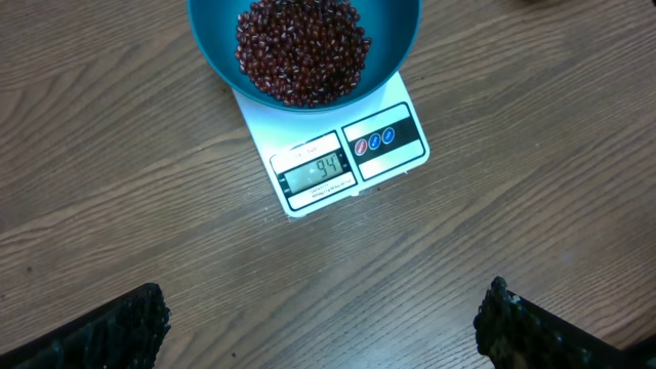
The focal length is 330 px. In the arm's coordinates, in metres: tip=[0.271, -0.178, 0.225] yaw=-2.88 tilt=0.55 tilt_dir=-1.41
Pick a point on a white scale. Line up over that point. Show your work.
White scale: pixel (349, 158)
Where the gripper would land: (311, 240)
Offset right in the image ≈ 0.034 m
Offset up in the image ≈ 0.079 m
Image right, in the arm's axes = (cos(yaw), sin(yaw)) = (cos(-2.88), sin(-2.88)) = (-0.966, -0.259)
Image up, in the arm's axes = (-sin(yaw), cos(yaw)) = (0.259, -0.966)
Move = offset right * image right + offset up * image up = 0.034 * (-0.966, -0.259) + 0.079 * (0.259, -0.966) = (-0.012, -0.085) m
Goal = tip + move = (0.271, -0.178) + (-0.012, -0.085) = (0.259, -0.263) m
Distance to move = sqrt((-0.012)^2 + (-0.085)^2) = 0.086 m
Lined up before the move (within 0.02 m)? 0.086 >= 0.02, so no
